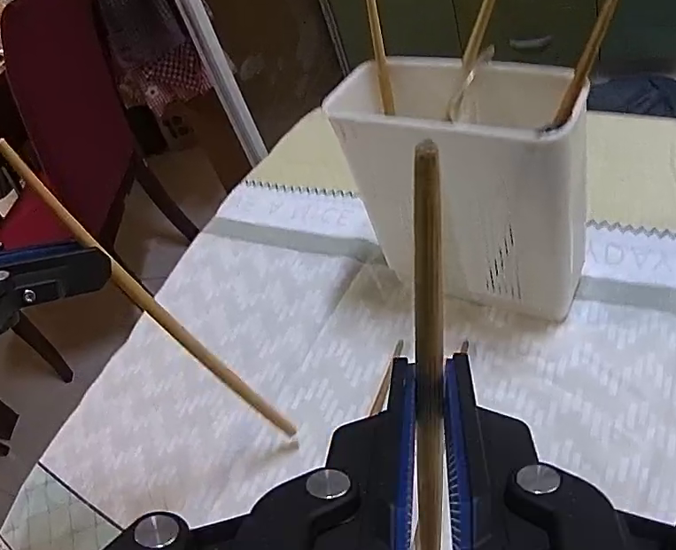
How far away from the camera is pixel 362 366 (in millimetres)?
373

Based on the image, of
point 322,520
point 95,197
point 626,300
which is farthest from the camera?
point 95,197

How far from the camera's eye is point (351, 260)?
1.453 feet

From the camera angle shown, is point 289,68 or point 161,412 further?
point 289,68

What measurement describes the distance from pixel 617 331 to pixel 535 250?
0.292ft

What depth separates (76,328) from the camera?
167.9 cm

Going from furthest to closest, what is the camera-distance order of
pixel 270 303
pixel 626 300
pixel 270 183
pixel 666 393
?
1. pixel 270 183
2. pixel 270 303
3. pixel 626 300
4. pixel 666 393

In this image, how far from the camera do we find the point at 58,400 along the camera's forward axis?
1493 millimetres

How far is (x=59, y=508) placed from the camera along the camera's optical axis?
37.1 centimetres

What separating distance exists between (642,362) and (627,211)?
5.41 inches

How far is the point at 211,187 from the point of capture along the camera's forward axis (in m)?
1.961

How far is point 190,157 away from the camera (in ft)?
7.123

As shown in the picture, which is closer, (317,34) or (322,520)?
(322,520)

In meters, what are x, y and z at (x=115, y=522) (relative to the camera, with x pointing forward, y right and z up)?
(0.350, -0.169, -0.180)

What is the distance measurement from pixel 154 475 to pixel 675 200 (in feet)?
1.475

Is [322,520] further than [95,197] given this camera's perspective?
No

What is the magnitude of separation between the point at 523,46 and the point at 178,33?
1118mm

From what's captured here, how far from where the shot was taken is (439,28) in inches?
65.20

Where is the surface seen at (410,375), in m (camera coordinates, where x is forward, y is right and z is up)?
(0.118, 0.016, -0.022)

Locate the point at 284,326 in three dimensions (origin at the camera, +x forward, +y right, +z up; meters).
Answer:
(0.420, -0.041, -0.040)

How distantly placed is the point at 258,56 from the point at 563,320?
3.822 ft

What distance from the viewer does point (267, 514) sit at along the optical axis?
0.258 feet
